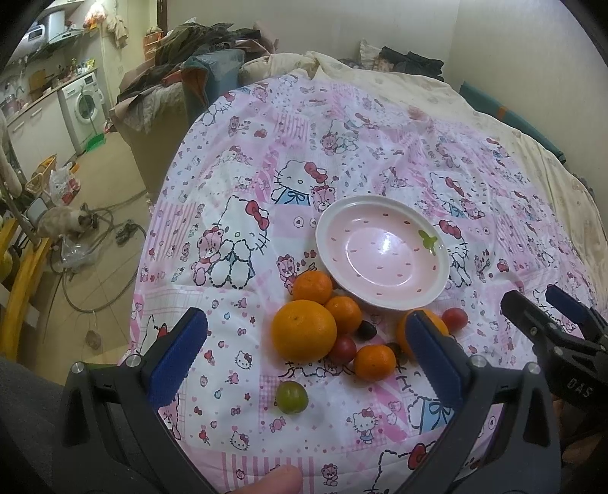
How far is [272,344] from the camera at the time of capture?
0.222 metres

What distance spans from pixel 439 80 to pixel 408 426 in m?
1.768

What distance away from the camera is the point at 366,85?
0.760 meters

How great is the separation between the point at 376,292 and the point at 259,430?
20.9cm

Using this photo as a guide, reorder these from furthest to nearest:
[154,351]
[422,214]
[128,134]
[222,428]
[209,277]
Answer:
[128,134] > [422,214] > [209,277] > [222,428] > [154,351]

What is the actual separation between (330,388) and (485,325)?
0.235 m

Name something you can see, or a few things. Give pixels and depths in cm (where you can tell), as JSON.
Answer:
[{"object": "empty pink plate", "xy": [331, 213], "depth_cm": 33.7}, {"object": "washing machine", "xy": [86, 105]}, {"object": "cat", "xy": [65, 222]}]

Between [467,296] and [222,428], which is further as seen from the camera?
[467,296]

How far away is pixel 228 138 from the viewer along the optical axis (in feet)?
1.400

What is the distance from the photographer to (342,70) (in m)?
0.780

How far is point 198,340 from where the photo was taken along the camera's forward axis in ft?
0.300

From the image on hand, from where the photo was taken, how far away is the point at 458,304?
0.889 feet

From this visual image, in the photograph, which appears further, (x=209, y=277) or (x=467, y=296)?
(x=467, y=296)

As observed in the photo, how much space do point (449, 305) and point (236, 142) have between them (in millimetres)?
465

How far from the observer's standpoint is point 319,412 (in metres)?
0.180

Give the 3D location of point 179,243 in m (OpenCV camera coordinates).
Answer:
(-0.177, 0.000, 0.297)

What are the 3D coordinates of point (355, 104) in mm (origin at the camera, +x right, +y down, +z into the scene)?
(159, -446, 644)

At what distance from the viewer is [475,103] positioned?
38.54 inches
